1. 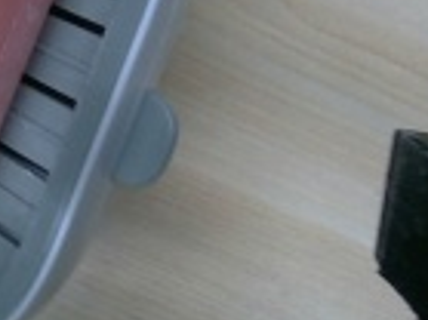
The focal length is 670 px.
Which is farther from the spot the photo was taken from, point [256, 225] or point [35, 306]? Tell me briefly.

Point [256, 225], I'd say.

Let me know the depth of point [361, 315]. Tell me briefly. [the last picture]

Estimated at 0.199 m.

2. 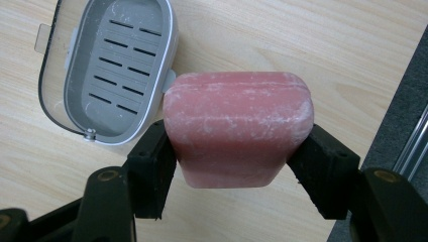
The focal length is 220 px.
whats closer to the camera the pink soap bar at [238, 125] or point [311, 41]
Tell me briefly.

The pink soap bar at [238, 125], it seems.

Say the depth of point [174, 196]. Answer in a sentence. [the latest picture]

It's about 0.230 m away.

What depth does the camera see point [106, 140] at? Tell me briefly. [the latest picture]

Somewhere near 0.174 m.

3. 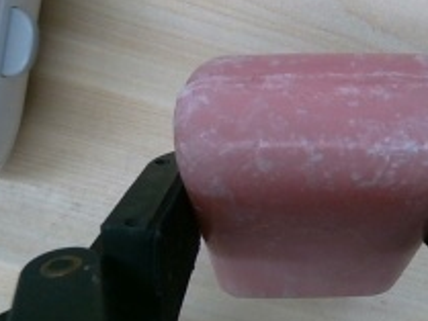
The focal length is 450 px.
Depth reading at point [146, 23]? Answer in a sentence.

It's about 0.175 m away.

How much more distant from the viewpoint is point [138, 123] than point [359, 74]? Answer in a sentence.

Point [138, 123] sits 0.105 m further back.

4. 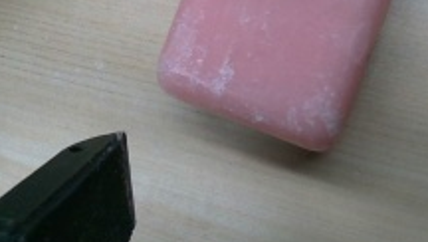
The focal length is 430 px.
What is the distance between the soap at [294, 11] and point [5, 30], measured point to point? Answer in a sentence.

They're about 0.111 m apart.

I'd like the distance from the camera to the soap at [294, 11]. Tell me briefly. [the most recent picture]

0.105 m, roughly.

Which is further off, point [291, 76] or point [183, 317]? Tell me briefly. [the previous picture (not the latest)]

Point [183, 317], I'd say.

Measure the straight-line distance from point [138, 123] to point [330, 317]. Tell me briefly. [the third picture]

Looks like 0.109 m.

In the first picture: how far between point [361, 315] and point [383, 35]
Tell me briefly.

Somewhere around 0.077 m.

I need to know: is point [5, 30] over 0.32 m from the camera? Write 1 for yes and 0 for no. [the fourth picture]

0

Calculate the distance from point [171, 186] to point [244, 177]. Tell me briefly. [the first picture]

approx 0.021 m

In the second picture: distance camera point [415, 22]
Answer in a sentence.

It's roughly 0.208 m from the lens.

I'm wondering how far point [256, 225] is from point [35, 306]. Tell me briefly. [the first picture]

Approximately 0.069 m.

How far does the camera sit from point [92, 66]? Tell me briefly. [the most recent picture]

0.156 m from the camera.

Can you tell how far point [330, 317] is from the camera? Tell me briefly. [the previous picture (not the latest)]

0.176 m from the camera.

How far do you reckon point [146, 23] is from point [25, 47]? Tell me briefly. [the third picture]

Best guess: 0.054 m.

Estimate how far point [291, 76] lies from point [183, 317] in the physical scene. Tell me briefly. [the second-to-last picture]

About 0.138 m, straight-line.

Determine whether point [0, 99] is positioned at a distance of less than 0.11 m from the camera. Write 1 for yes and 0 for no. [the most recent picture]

0

